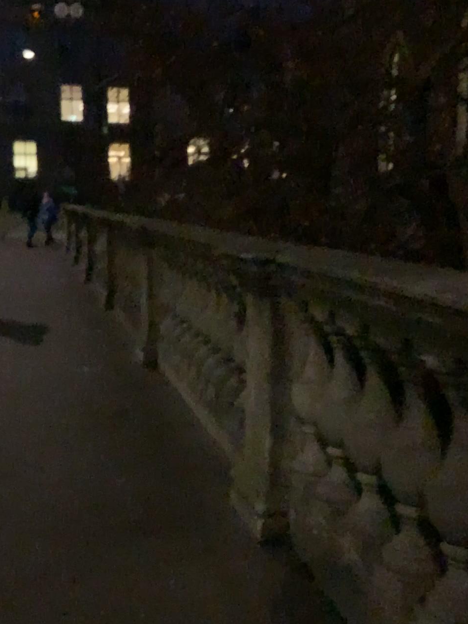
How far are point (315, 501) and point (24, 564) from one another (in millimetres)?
1027

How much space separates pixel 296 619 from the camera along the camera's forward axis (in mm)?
2347

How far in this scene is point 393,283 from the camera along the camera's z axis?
180 cm

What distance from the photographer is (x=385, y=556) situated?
2209mm

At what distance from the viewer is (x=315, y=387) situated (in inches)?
106

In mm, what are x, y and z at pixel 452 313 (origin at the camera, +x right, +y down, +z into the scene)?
(429, 3, 1561)

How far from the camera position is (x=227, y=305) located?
13.4ft

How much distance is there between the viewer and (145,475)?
3.55m

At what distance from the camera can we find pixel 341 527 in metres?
2.47

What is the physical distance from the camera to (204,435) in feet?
13.2

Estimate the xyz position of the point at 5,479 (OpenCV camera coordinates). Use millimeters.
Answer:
(-1013, 743, 3512)

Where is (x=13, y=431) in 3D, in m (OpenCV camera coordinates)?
(-1.17, 0.63, 4.18)

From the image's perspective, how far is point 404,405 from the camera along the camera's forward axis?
7.05 ft
